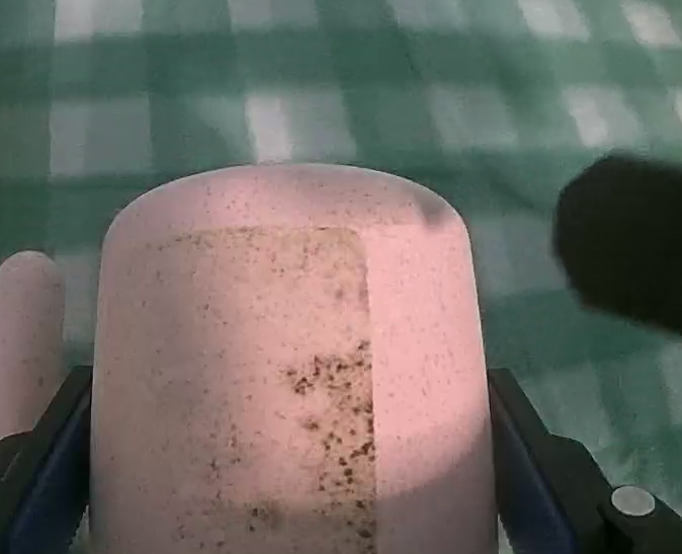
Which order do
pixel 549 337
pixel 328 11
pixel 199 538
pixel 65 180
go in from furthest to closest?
1. pixel 328 11
2. pixel 549 337
3. pixel 65 180
4. pixel 199 538

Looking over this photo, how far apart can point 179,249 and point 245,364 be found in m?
0.019

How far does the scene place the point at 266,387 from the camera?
0.256 ft

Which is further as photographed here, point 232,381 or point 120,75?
point 120,75

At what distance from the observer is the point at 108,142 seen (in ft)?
0.641

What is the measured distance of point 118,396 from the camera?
0.084 m

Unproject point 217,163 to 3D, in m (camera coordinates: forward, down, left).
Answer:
(0.202, -0.038, 0.041)

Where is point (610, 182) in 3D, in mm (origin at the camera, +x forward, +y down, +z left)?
(68, -10, -32)

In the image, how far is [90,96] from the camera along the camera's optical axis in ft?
0.655

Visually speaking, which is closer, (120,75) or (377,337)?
(377,337)

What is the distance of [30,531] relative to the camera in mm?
72

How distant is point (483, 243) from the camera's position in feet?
0.708

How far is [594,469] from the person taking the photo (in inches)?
3.41

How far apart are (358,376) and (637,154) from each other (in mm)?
220

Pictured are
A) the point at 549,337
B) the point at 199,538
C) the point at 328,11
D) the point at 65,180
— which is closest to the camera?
the point at 199,538

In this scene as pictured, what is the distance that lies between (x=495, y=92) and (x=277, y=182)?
0.177 meters

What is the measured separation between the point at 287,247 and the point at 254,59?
0.157m

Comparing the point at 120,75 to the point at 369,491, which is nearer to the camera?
the point at 369,491

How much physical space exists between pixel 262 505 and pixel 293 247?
3.5cm

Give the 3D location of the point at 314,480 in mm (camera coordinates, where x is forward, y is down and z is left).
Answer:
(75, 25, 3)

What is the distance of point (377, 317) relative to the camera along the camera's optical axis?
0.278 feet

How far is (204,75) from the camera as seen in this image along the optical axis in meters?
0.213

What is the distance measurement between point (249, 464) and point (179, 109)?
0.525 ft
